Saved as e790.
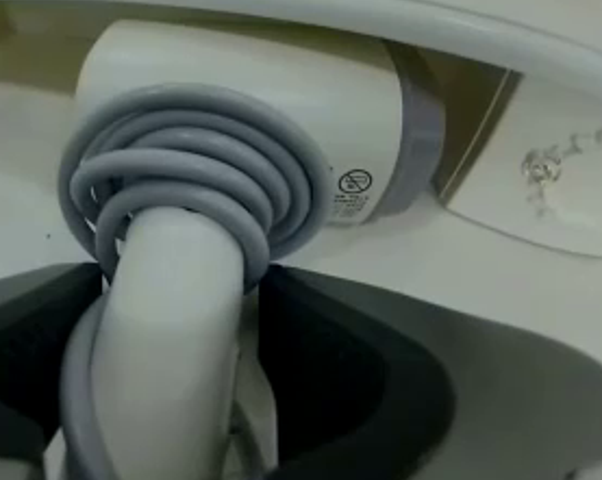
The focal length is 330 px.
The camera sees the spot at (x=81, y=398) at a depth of 0.07 meters.
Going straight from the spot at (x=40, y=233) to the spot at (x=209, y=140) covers 0.10 meters.
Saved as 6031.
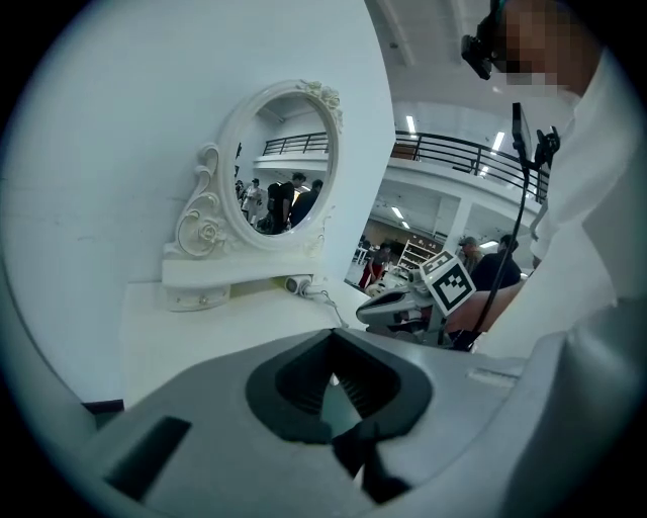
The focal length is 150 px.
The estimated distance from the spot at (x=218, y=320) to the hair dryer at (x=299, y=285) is 0.32 meters.
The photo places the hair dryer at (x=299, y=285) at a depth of 0.60 meters.
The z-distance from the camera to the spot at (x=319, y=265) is 0.83 meters.
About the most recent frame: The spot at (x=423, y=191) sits 2.92 meters from the camera.
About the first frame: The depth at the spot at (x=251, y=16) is 0.09 meters.
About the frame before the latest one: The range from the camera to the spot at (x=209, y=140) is 0.07 meters.
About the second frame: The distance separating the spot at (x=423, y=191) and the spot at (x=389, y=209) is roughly 1.90 meters.
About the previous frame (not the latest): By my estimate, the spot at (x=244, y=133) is 0.08 meters from the camera.
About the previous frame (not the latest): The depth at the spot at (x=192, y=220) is 0.08 meters.
